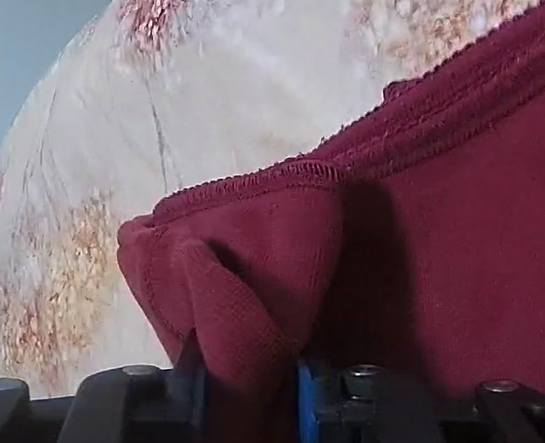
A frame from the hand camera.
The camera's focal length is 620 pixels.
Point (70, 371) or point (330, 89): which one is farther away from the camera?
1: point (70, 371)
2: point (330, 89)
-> 1
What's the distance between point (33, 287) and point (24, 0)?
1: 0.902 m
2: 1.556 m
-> 2
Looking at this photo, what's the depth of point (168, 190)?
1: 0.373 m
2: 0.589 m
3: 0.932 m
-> 1
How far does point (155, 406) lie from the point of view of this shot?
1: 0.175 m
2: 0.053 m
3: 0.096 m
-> 3
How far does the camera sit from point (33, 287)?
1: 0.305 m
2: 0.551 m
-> 2
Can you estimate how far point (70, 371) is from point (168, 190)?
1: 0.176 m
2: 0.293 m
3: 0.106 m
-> 1
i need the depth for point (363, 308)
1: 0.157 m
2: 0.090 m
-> 1
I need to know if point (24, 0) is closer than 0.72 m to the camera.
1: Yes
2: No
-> 2
